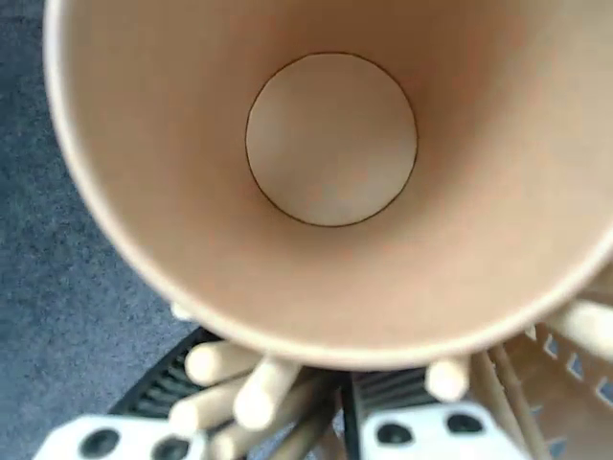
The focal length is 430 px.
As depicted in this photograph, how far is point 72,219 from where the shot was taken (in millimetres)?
260

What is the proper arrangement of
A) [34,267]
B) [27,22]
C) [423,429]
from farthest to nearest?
[34,267] → [27,22] → [423,429]

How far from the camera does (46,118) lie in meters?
0.25

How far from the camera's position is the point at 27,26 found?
24.6 centimetres

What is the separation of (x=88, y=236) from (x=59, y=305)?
0.164ft

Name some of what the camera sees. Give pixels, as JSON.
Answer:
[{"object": "brown paper cup", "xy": [331, 143]}]

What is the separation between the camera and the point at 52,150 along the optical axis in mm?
256

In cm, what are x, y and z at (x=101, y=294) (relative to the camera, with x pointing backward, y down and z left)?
(-26.5, 4.0, 12.5)

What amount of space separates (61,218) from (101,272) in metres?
0.04

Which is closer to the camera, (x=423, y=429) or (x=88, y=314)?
(x=423, y=429)

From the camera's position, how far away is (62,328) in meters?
0.27

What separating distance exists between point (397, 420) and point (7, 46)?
0.961ft

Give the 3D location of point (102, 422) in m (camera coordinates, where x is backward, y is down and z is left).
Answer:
(-0.076, 0.034, 0.036)

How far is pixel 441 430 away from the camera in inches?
2.88

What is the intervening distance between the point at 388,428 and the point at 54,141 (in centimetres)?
25.7

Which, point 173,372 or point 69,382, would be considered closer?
point 173,372

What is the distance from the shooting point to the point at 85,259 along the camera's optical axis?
263 mm

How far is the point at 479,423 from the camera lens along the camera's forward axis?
7.5 cm
